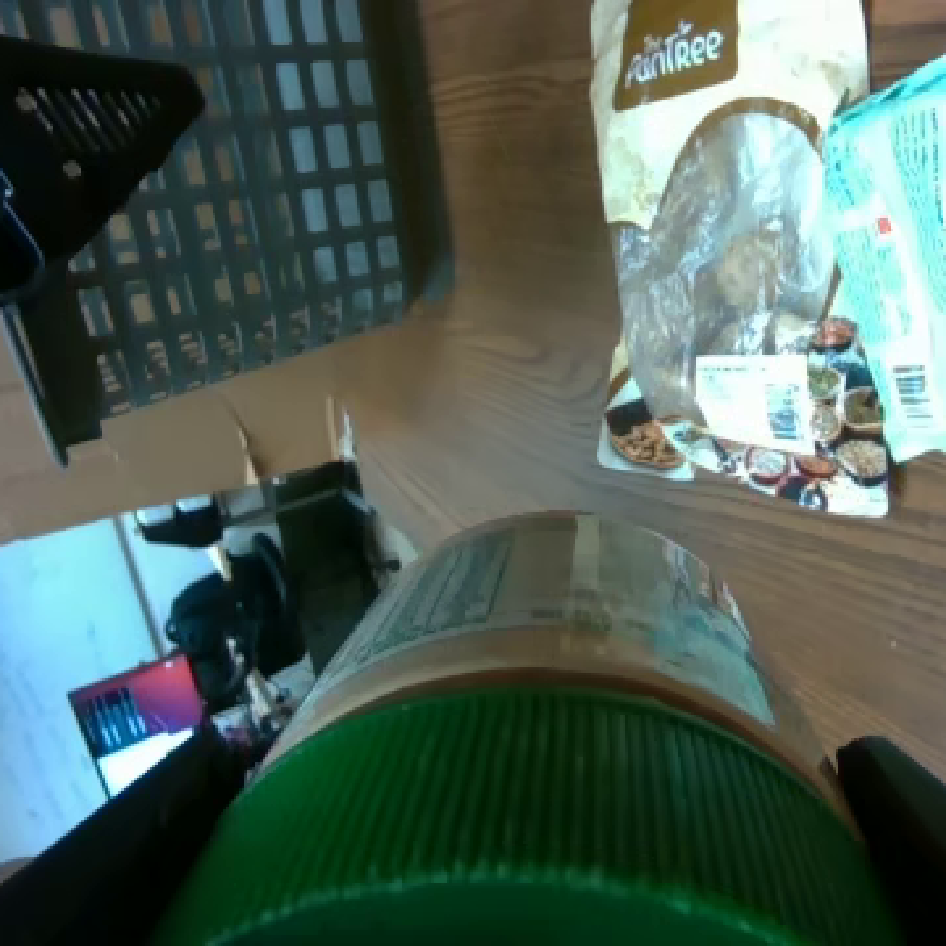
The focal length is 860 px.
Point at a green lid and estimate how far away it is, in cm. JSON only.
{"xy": [492, 815], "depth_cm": 5.9}
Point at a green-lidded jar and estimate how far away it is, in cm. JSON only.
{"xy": [537, 784], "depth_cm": 6.2}
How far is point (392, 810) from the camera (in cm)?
6.1
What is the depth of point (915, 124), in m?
0.244
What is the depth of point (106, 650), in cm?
437.7
